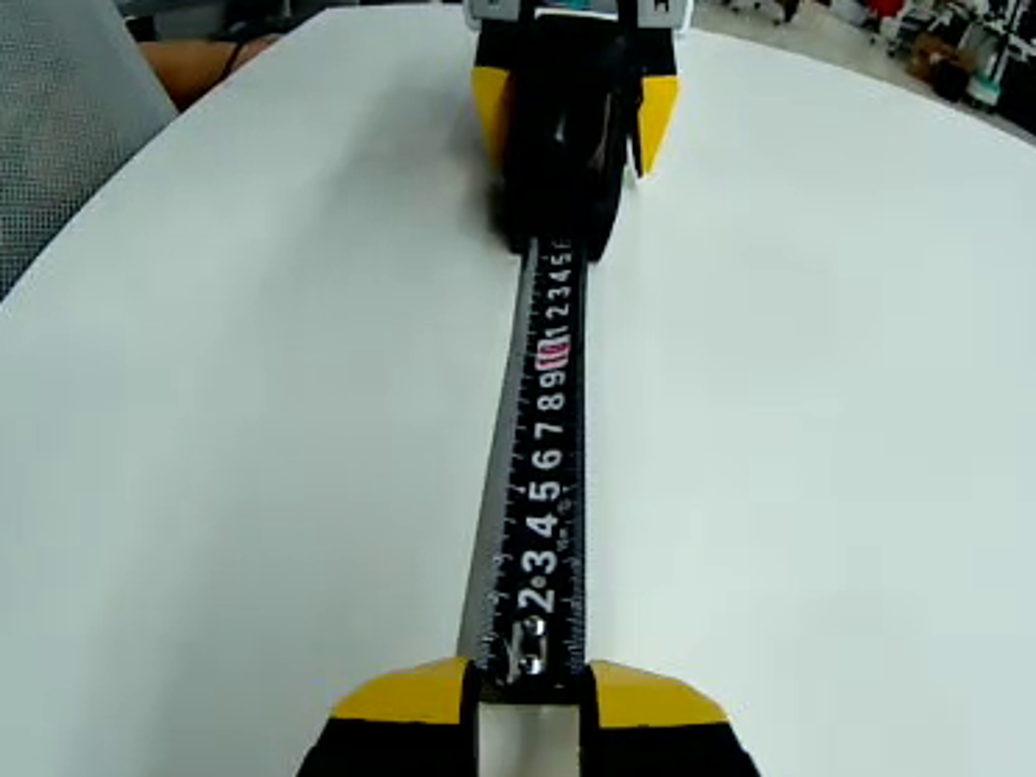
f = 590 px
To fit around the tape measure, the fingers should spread 2.4 cm.
